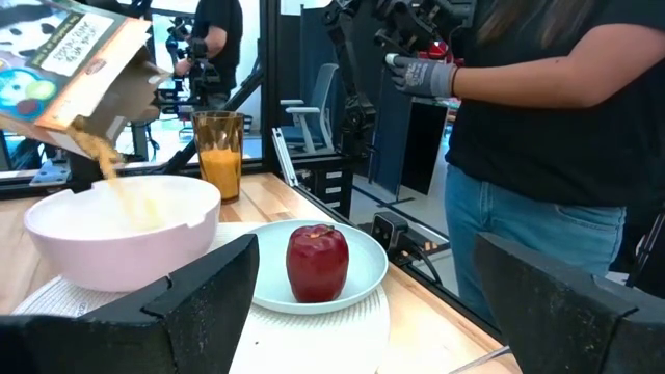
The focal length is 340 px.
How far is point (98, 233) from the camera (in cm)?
40.9
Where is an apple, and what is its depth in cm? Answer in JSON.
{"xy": [317, 261], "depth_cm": 32.5}
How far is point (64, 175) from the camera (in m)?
0.634
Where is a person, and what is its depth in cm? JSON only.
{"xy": [540, 115], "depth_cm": 57.0}
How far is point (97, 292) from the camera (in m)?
0.360
